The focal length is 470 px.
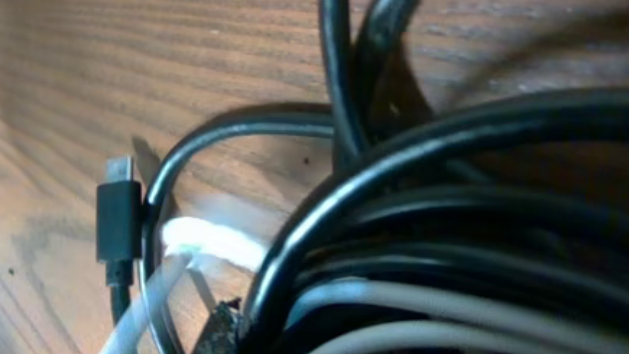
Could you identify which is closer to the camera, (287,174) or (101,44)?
(287,174)

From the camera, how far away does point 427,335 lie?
0.225 ft

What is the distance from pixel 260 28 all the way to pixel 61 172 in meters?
0.11

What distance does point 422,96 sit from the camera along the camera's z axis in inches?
2.93

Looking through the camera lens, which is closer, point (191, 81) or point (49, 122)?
point (191, 81)

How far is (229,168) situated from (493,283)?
59mm

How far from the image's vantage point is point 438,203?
0.07m

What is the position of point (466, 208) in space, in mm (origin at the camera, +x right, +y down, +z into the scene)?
(20, 4, 67)

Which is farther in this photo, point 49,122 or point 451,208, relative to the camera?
point 49,122

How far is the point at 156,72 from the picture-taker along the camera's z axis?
112mm

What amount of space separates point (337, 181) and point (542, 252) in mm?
30

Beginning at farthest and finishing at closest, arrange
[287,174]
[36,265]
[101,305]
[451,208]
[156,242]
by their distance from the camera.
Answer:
[36,265] → [101,305] → [156,242] → [287,174] → [451,208]

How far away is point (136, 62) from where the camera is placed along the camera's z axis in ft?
0.38

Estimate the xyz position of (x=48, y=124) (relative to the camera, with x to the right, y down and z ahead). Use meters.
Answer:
(-0.093, -0.018, 0.154)

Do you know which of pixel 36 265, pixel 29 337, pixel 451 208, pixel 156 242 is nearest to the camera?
pixel 451 208

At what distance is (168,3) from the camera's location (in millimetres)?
105

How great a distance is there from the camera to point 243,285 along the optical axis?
108 millimetres

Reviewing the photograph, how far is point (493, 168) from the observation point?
71 mm

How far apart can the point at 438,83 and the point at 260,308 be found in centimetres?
4.6

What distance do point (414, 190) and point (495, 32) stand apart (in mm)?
24

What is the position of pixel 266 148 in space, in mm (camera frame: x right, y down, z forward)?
(-10, -6, 95)

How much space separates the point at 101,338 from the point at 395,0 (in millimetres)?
150

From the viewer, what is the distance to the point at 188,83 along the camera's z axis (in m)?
0.11
